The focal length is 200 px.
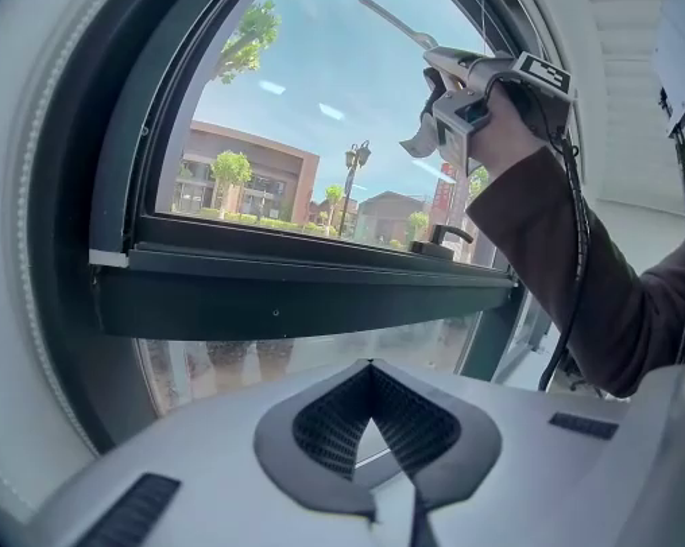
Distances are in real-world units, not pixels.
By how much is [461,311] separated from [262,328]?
381 millimetres

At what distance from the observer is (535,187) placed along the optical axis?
0.382 ft

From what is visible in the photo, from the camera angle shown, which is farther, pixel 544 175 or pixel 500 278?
pixel 500 278

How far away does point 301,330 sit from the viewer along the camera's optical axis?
214mm

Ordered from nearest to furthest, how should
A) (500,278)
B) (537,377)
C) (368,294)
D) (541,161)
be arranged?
(541,161)
(368,294)
(500,278)
(537,377)

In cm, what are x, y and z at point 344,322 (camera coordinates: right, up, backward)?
(0.2, -5.8, -23.9)

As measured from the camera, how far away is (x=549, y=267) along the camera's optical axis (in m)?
0.12

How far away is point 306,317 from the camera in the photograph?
0.21m

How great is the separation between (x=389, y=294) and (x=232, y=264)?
18.6 cm

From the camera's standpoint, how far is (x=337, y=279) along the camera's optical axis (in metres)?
0.21

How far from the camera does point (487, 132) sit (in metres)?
0.14

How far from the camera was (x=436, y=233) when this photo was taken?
13.18 inches

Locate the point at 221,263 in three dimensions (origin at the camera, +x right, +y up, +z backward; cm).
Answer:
(-9.8, 0.7, -15.6)

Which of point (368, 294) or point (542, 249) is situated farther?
point (368, 294)

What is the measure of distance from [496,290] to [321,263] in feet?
1.69

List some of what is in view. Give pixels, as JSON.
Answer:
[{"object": "squeegee", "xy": [395, 19]}]

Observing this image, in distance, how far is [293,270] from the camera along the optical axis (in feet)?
0.61
